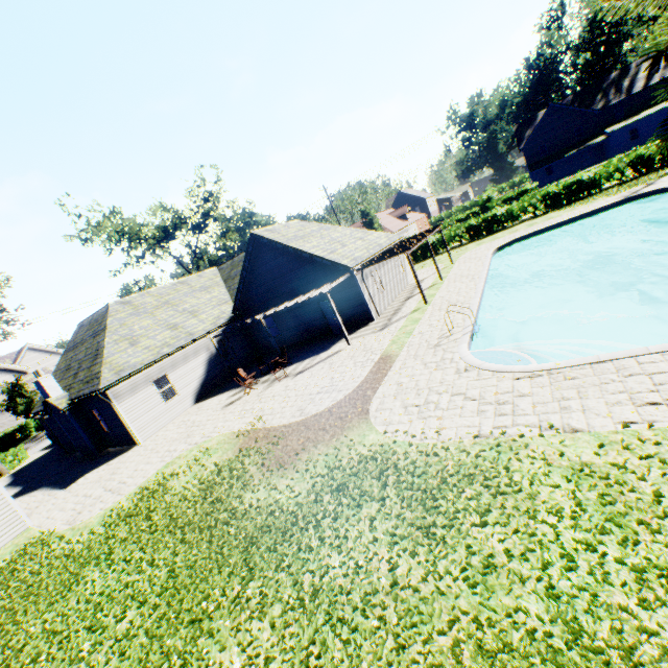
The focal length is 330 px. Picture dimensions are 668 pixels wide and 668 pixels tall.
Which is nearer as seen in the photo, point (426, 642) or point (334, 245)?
point (426, 642)

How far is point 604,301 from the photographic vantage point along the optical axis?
15.2m

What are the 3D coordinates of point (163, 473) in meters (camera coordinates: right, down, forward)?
(-6.22, 5.08, 12.17)

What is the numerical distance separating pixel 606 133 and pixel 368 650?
67.8 m

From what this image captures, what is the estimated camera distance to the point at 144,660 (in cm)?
539

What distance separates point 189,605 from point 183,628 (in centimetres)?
50

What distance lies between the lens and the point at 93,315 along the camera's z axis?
2372cm

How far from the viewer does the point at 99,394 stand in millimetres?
15977

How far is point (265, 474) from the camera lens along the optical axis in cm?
917

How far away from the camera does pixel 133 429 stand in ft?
55.9

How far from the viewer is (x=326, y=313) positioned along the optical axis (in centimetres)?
2092

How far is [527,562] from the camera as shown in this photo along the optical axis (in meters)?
4.30

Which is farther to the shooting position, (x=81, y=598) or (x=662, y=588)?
(x=81, y=598)

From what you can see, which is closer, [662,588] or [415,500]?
[662,588]

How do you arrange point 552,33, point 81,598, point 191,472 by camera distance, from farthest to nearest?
point 552,33, point 191,472, point 81,598

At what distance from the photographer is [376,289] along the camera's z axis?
21.0 m

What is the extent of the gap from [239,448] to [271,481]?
3059 millimetres

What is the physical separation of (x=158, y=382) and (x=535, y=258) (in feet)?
87.5

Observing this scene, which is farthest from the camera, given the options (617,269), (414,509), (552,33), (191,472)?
(552,33)

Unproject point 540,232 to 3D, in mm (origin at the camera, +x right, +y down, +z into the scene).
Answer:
(14610, -7213, 23672)

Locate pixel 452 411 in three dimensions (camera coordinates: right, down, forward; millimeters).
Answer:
(2868, 1883, 8086)

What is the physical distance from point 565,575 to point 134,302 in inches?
1015

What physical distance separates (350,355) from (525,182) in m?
86.0
